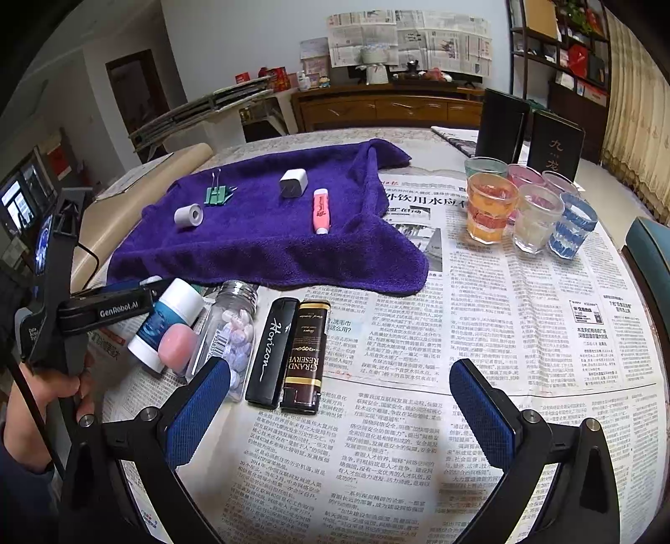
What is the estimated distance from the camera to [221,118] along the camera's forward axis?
1.17m

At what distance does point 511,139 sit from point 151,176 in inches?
27.31

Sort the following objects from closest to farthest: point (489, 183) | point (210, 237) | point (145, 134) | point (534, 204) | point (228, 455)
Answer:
point (228, 455) < point (534, 204) < point (489, 183) < point (210, 237) < point (145, 134)

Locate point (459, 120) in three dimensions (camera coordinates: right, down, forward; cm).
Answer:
(92.5, -127.7, 153.1)

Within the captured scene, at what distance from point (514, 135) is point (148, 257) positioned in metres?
0.48

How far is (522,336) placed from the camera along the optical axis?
146 millimetres

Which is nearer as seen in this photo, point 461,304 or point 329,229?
point 461,304

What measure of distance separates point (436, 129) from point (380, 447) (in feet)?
1.77

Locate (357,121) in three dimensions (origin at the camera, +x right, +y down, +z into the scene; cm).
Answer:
(13.9, -131.6, 175.1)

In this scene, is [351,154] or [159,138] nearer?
[351,154]

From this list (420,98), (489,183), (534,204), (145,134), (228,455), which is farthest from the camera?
(420,98)

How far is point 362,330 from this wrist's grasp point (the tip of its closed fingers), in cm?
4.6

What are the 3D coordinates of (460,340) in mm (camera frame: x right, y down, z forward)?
(80, 36, 156)

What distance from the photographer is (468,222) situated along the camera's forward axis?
0.708ft

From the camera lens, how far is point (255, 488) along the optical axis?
0.11 m

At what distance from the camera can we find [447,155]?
35.0cm

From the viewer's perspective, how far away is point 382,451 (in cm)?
11.9

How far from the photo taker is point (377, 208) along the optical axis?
8.82 inches

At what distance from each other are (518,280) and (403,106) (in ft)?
6.49

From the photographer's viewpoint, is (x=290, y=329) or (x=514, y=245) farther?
(x=514, y=245)

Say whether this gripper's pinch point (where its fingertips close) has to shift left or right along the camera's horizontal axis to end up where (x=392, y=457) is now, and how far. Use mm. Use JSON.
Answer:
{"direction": "right", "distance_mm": 27}

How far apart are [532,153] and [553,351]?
28.9 centimetres

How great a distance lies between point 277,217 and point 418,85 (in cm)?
192.6

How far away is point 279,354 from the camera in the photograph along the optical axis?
6.22 inches

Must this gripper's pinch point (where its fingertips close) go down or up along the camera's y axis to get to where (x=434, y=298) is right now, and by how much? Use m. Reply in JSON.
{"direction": "up", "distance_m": 0.028}

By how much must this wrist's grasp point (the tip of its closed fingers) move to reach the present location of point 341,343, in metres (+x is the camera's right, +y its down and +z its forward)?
(0.000, 0.002, 0.039)

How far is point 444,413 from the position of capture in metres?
0.13
